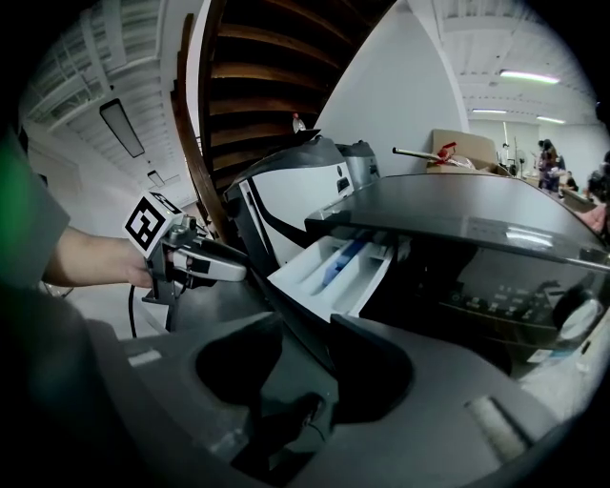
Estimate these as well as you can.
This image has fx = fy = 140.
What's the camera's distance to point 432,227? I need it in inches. 5.8 in
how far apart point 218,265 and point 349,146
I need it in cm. 126.8 cm
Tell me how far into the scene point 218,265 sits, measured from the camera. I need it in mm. 189 mm
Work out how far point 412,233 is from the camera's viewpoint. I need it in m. 0.158 m
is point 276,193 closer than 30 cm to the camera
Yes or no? no
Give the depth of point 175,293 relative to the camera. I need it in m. 0.178 m
